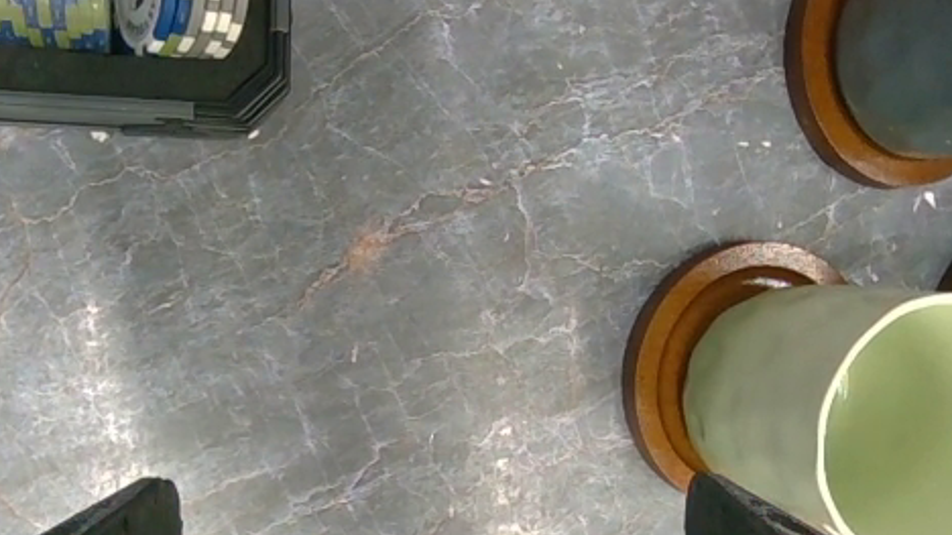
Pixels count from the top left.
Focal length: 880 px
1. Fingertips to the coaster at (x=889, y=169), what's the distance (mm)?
298
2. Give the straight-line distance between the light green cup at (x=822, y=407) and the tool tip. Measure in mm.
161
